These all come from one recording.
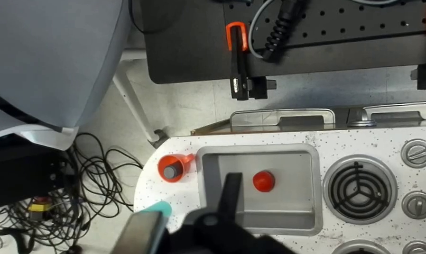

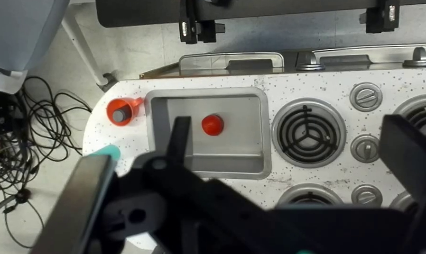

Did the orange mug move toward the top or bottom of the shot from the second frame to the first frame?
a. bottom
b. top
a
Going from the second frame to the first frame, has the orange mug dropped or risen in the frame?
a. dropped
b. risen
a
